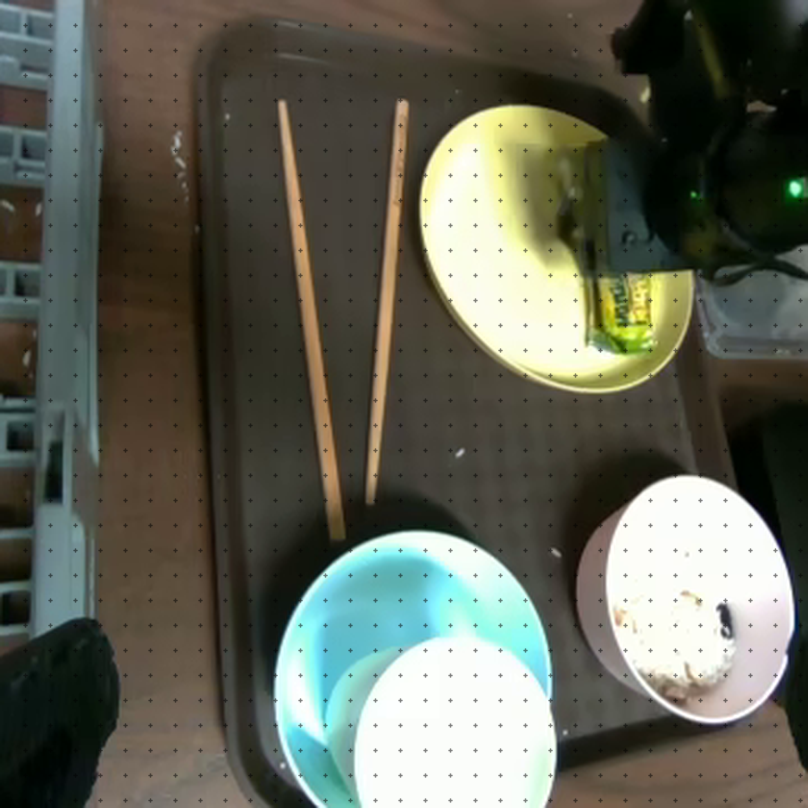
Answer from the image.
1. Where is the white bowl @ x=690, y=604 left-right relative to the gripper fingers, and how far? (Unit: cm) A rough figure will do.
13 centimeters to the right.
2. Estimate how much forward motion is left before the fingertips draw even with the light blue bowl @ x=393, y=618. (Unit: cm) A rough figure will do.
Around 19 centimeters.
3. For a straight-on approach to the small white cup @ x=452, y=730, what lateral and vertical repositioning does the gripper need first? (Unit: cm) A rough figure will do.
0 centimeters to the right and 14 centimeters down.
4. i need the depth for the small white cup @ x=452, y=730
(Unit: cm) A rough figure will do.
Around 25 centimeters.
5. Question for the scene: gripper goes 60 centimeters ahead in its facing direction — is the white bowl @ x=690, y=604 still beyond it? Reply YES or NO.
NO.
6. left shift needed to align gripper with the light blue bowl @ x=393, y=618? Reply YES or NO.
YES.
